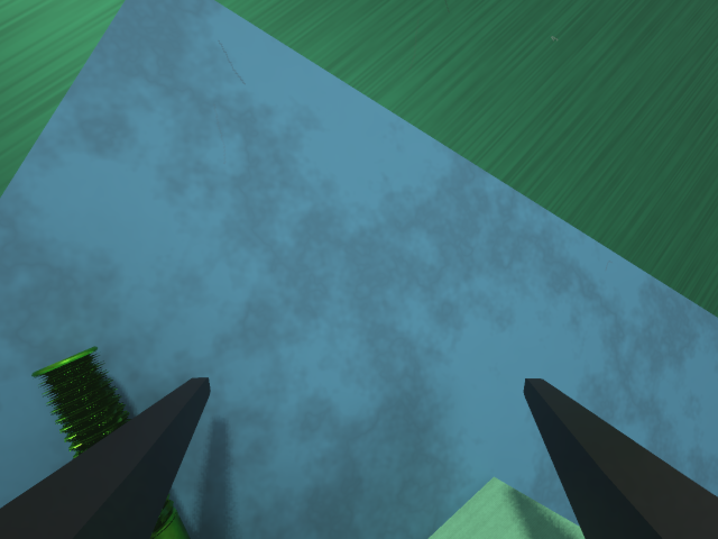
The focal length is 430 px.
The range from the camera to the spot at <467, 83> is 0.136m.
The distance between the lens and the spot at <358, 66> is 0.123m.
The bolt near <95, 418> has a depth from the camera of 0.083m.
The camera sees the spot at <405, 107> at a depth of 0.127m.
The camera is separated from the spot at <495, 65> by 0.140m.
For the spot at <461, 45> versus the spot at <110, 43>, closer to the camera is the spot at <110, 43>.
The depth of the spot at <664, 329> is 0.158m.
